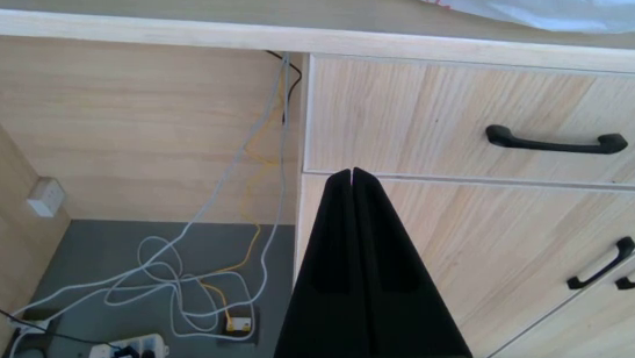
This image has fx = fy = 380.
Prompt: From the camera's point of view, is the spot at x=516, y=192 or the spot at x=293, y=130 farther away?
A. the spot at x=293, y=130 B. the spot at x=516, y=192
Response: A. the spot at x=293, y=130

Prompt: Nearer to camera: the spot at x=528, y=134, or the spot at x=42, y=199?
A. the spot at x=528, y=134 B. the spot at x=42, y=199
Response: A. the spot at x=528, y=134

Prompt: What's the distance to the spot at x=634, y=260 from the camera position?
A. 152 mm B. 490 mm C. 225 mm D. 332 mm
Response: B. 490 mm

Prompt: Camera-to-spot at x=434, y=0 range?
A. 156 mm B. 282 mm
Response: B. 282 mm

